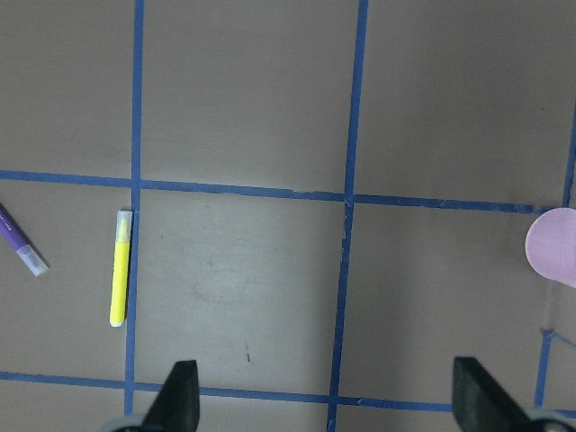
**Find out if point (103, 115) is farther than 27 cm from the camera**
yes

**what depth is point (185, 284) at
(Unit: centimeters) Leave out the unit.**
48.2

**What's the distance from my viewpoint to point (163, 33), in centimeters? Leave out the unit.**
45.3

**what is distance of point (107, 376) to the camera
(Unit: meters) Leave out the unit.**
0.494

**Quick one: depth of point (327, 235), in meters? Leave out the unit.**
0.474

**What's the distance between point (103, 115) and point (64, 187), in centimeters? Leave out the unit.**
9.3

